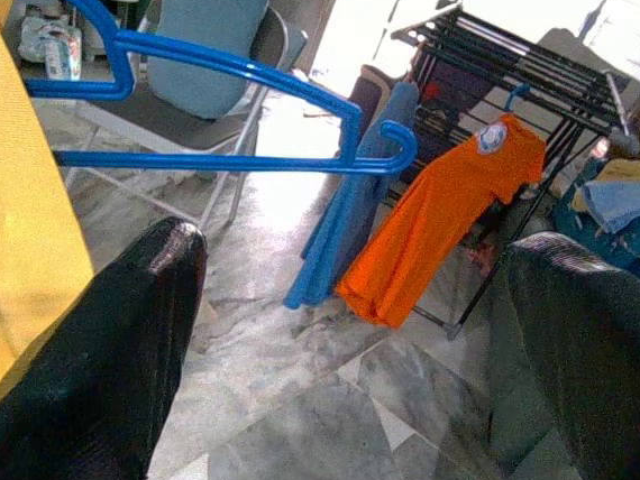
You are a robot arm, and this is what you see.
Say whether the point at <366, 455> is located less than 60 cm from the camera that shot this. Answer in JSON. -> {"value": false}
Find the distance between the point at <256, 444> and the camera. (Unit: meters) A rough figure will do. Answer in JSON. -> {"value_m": 0.94}
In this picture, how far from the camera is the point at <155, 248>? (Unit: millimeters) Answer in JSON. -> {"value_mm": 81}
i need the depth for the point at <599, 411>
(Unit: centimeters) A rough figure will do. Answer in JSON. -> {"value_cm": 7}
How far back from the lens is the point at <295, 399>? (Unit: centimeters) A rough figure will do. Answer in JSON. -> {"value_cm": 105}
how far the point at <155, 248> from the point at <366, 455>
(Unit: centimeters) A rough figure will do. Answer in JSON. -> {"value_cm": 104}
